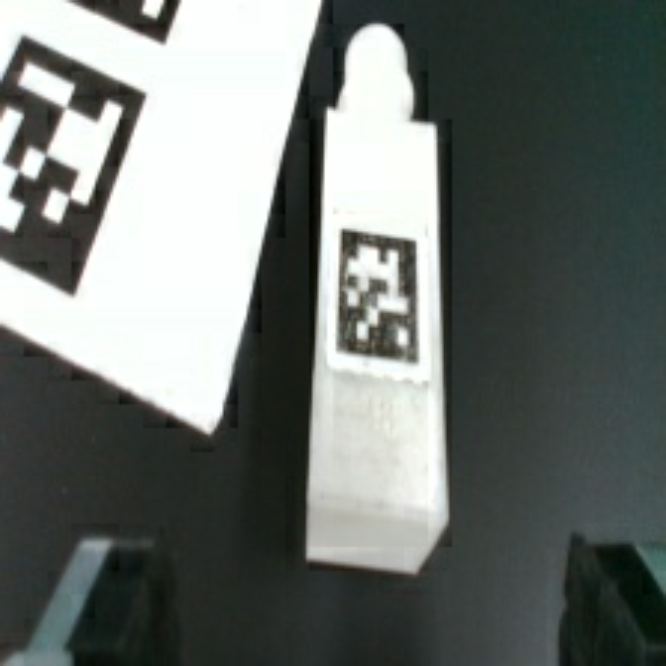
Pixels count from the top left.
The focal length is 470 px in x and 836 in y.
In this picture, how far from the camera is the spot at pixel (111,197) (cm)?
15.1cm.

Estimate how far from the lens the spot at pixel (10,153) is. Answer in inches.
6.0in.

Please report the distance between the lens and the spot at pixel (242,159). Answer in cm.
15.9cm.

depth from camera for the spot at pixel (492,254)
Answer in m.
0.157m.

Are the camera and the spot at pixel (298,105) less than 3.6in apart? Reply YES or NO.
NO.

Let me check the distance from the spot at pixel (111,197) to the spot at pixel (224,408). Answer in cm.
5.6cm.

